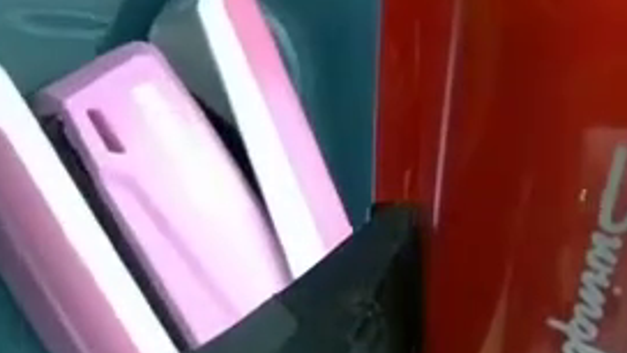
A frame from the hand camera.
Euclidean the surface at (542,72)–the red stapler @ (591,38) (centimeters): 0.5
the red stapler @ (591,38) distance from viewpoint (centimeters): 5.6
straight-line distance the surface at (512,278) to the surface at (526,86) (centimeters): 2.0
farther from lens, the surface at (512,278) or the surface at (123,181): surface at (123,181)
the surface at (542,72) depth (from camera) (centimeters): 5.9
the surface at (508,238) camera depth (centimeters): 6.9
